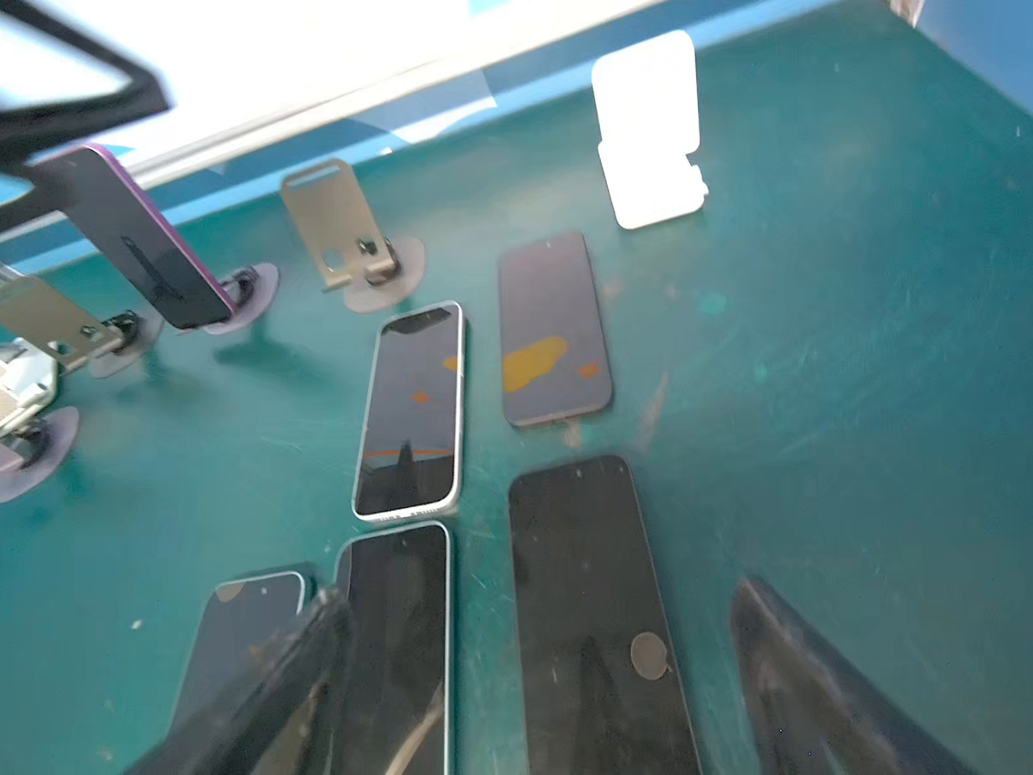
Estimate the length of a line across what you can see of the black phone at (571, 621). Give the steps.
Physical size ≈ 7.0 cm
Edge pixels: (518, 627), (665, 613)
Apparent size = √((665 - 518)² + (627 - 613)²) = 148 px
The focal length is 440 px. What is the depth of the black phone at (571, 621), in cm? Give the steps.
Depth = focal length · physical size / apparent size = 440 · 7.0 / 148 = 20.8 cm
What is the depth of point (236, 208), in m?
0.56
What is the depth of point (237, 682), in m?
0.07
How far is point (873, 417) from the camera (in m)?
0.22
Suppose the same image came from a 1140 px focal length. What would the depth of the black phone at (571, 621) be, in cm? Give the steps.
Depth = focal length · physical size / apparent size = 1140 · 7.0 / 148 = 53.9 cm
